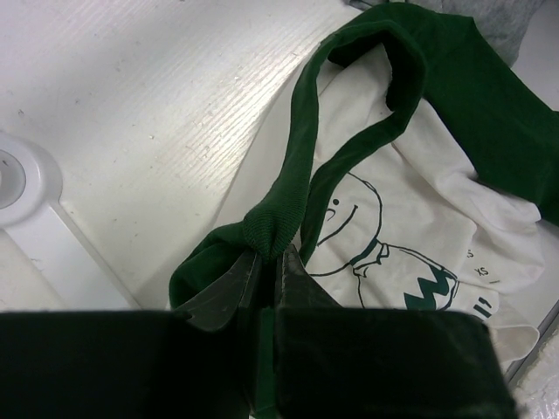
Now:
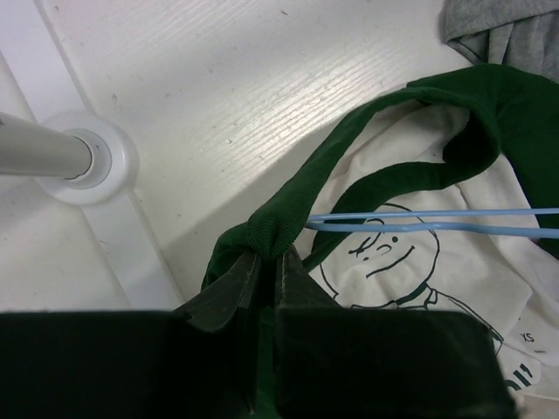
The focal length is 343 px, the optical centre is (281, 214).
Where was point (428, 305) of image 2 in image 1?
[381, 260]
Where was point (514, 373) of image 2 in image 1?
[474, 307]
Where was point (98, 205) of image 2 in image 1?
[22, 223]
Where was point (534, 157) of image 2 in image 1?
[452, 97]
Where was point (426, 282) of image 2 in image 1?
[376, 238]
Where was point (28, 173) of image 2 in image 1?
out of view
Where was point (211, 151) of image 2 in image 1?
[135, 149]
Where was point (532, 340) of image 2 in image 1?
[486, 273]
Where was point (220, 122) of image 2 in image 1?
[138, 119]
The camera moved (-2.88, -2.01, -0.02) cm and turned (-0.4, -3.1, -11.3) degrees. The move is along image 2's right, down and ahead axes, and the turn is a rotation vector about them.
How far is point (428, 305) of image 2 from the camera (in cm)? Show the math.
Same point in image 1: (381, 260)
Lens distortion: small
Without the rotation = (381, 260) rotated by (0.4, 3.1, 11.3) degrees = (390, 279)
Disparity in x = 390 - 428 = -38 px
Pixels from centre = 390 - 281 = 109 px
Depth = (focal length · move right - pixels from centre · move ahead) / disparity = (343 · (-2.88) - 109 · (-0.02)) / (-38) = (-987.84 - (-2.18)) / (-38) = -985.66 / (-38) = 25.9 cm
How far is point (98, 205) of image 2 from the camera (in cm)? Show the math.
Same point in image 1: (22, 223)
Lens distortion: small
Without the rotation = (22, 223) rotated by (0.4, 3.1, 11.3) degrees = (53, 173)
Disparity in x = 53 - 98 = -45 px
Pixels from centre = 53 - 281 = -228 px
Depth = (focal length · move right - pixels from centre · move ahead) / disparity = (343 · (-2.88) - (-228) · (-0.02)) / (-45) = (-987.84 - 4.56) / (-45) = -992.4 / (-45) = 22.1 cm
